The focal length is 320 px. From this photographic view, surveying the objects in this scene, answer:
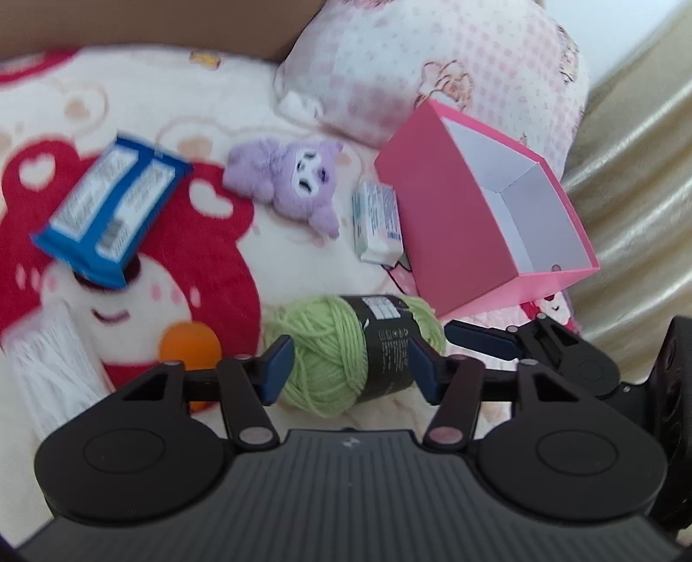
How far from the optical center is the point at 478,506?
0.128 feet

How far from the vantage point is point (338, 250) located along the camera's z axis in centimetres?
28.2

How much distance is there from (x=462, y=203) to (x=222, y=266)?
0.636 ft

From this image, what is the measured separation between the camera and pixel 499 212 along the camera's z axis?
0.46 m

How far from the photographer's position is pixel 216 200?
0.24 m

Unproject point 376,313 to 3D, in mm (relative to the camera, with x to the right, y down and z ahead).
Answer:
(15, 26, 187)

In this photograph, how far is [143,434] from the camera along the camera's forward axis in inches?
2.04

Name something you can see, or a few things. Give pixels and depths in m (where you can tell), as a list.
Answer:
- green yarn ball (353,348): 0.166 m
- white packet (49,359)

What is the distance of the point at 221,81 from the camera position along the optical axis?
11.32 inches

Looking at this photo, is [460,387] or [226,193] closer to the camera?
[460,387]

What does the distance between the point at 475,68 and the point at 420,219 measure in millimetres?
260

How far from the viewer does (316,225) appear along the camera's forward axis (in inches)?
10.18

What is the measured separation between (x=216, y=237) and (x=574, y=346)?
0.860 ft

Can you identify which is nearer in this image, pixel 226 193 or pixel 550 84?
pixel 226 193

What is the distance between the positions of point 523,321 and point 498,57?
37.6cm

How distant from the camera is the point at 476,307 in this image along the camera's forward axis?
284 mm

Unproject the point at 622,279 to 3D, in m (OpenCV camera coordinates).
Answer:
(0.638, 0.024, 0.558)

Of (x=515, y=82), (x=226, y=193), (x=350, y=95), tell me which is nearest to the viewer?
(x=226, y=193)
